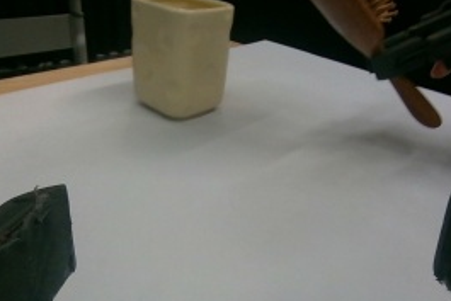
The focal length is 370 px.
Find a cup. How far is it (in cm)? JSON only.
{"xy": [181, 21], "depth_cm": 32.9}
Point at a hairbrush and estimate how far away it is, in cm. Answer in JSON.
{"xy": [356, 4], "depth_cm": 28.7}
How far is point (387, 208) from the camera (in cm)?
30.1
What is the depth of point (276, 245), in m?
0.25
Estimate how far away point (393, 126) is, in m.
0.44
